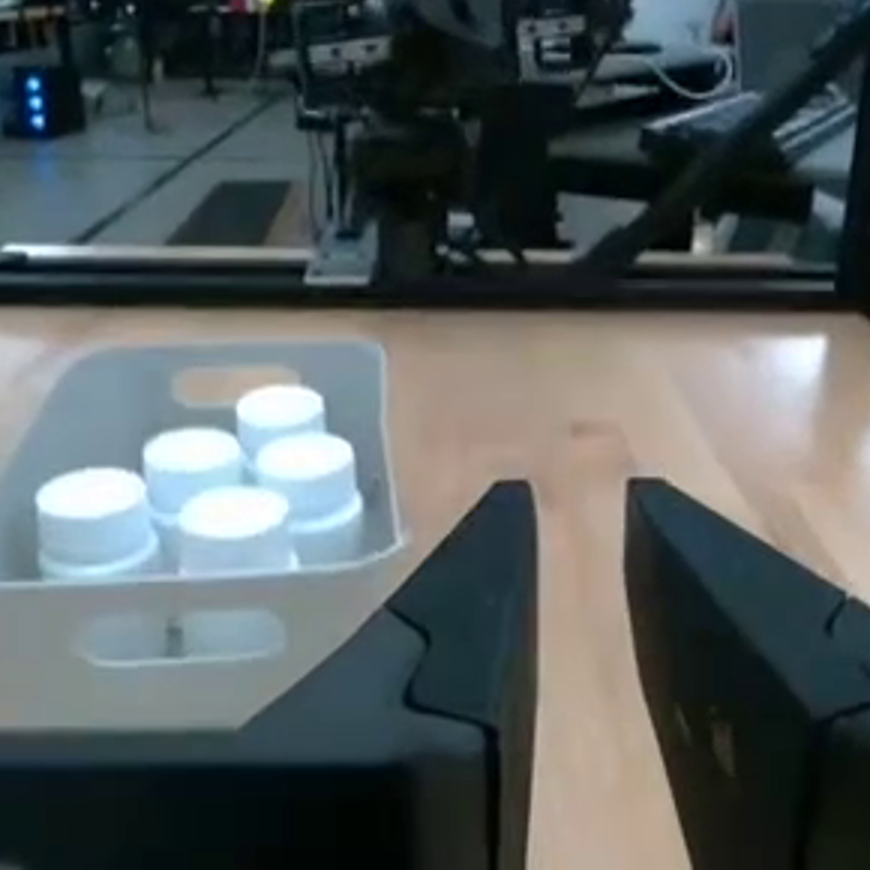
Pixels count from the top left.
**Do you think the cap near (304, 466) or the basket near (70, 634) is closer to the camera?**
The basket.

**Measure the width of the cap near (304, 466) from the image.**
Around 1.4 inches.

